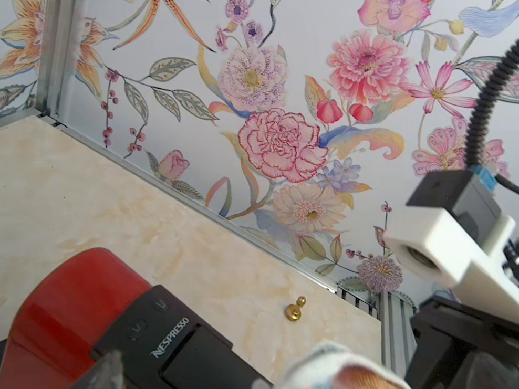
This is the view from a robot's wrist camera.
the red machine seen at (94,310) left-right offset from the gripper axis: left: 13.3 cm
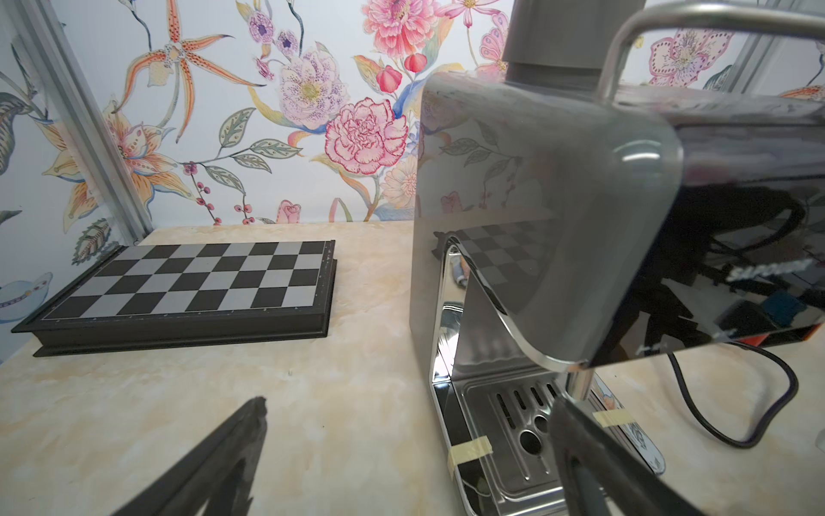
the checkerboard seen at (202,284) left-right offset from the gripper axis: left: 26.4 cm
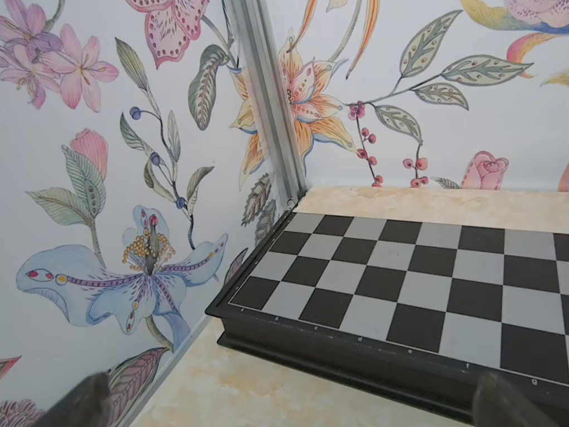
the checkerboard seen at (501,299) left-right offset from the gripper axis: right: 15.1 cm
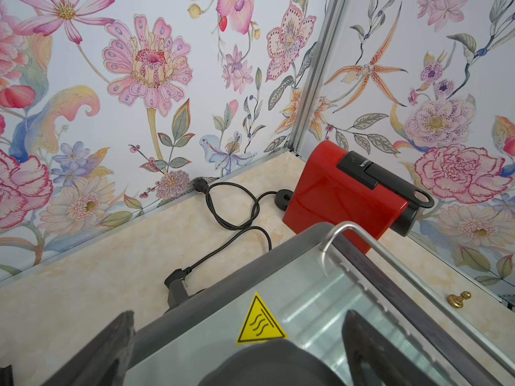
the red coffee machine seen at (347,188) left-right offset from the gripper axis: right: 19.4 cm
